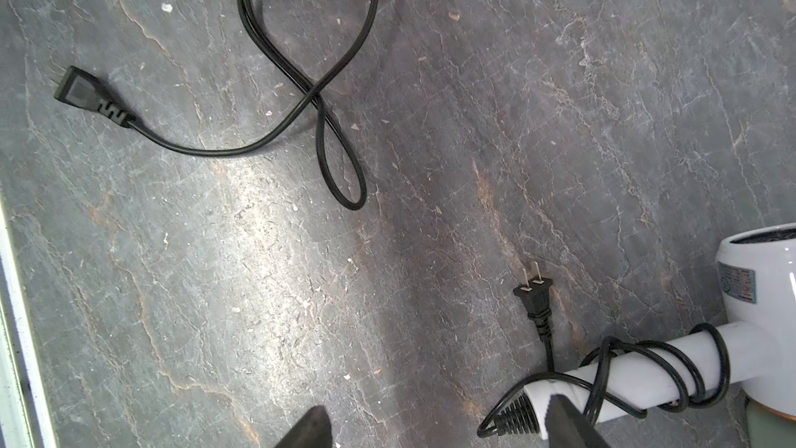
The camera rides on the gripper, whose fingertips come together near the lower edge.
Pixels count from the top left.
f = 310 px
distance left right from fingers to the plug at (83, 92)?
Answer:
Best guess: 256 mm to the left.
I need the approach-axis distance from the fingertips to the plug at (83, 92).
Answer:
184 mm ahead.
